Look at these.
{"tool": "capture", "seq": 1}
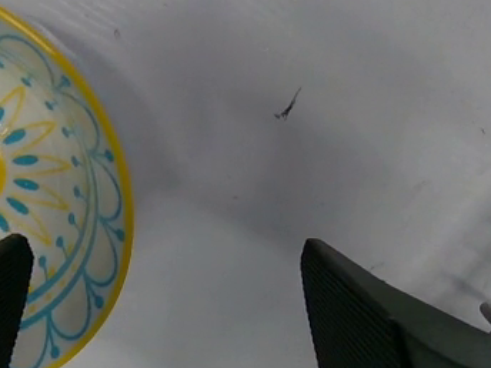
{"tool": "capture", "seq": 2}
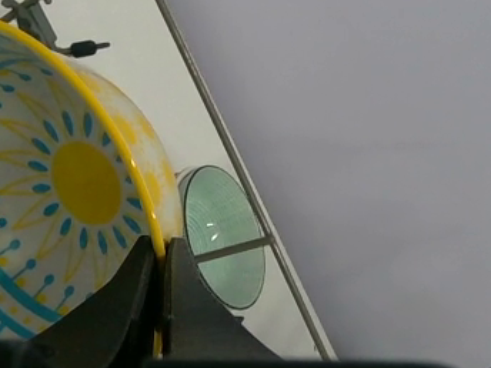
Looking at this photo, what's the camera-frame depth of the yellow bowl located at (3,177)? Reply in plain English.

Along the camera's viewing axis, the yellow bowl located at (3,177) is 19.9 cm out.

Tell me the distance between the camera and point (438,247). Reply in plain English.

Seen from the camera, point (438,247) lies at a depth of 67.3 cm.

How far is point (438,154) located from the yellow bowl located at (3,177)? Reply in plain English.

Between point (438,154) and the yellow bowl located at (3,177), the distance is 52.8 cm.

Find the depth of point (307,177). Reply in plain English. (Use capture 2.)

As far as I can tell, point (307,177) is 69.6 cm from the camera.

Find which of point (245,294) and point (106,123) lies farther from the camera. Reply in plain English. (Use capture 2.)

As for point (245,294) and point (106,123), the farther away is point (245,294).

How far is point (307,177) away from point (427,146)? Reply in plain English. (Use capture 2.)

The direct distance between point (307,177) and point (427,146) works out to 14.2 cm.

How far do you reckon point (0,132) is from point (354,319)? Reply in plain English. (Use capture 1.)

Going straight from point (0,132) to point (354,319) covers 13.3 cm.

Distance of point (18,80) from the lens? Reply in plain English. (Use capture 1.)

The camera sees point (18,80) at a depth of 16.7 cm.

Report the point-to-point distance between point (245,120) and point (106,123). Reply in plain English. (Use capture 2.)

In the real scene, point (245,120) and point (106,123) are separated by 55.9 cm, point to point.

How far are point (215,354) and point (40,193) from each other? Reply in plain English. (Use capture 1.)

Point (215,354) and point (40,193) are 11.0 cm apart.

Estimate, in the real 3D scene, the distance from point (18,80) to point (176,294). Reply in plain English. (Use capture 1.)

The distance separating point (18,80) and point (176,294) is roughly 11.2 cm.

